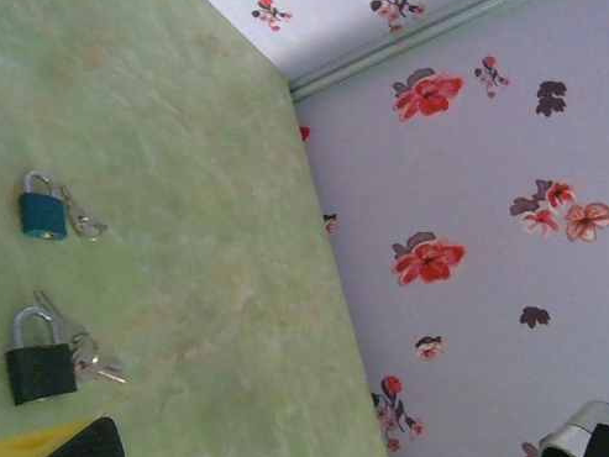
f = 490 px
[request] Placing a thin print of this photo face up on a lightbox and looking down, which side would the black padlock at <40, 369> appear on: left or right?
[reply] left
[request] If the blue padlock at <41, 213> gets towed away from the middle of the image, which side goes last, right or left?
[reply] right
